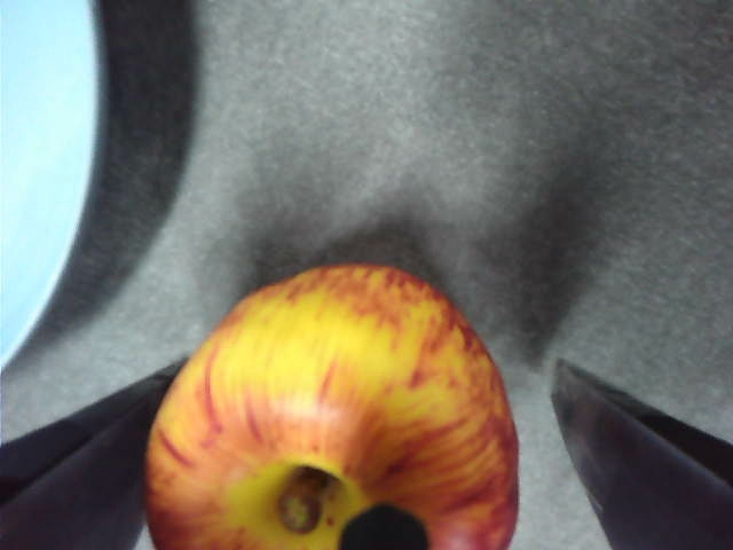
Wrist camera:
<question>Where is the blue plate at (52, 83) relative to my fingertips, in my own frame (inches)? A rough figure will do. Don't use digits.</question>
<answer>left by three inches; up by three inches; forward by one inch</answer>
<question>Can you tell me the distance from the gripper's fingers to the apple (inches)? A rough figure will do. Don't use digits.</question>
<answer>two inches</answer>
